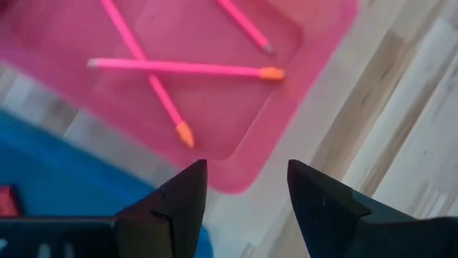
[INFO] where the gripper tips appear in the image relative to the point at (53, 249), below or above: above
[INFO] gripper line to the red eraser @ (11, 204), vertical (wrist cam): 2.9 inches down
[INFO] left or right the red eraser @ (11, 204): left
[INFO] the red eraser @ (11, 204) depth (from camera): 7.9 inches
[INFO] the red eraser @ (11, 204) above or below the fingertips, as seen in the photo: below
